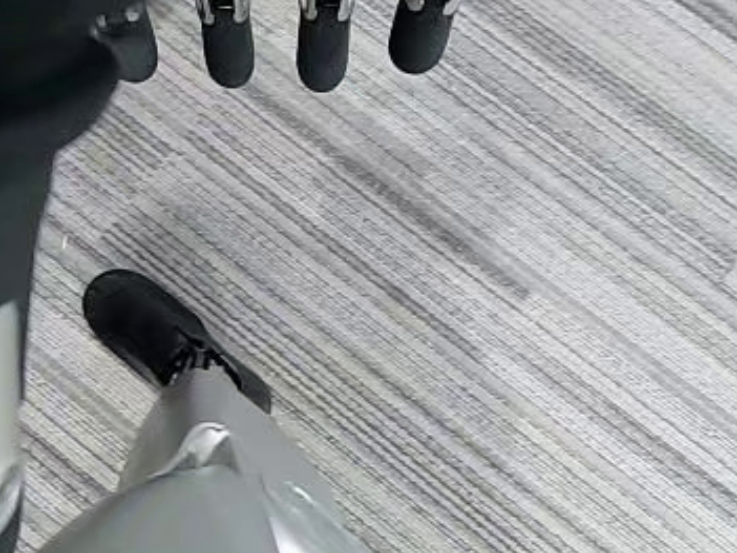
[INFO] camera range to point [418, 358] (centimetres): 58.2
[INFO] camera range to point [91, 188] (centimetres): 54.5
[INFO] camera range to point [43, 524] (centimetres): 51.6
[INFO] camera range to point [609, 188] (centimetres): 62.4
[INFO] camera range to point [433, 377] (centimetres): 58.3
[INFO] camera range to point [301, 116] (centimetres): 58.4
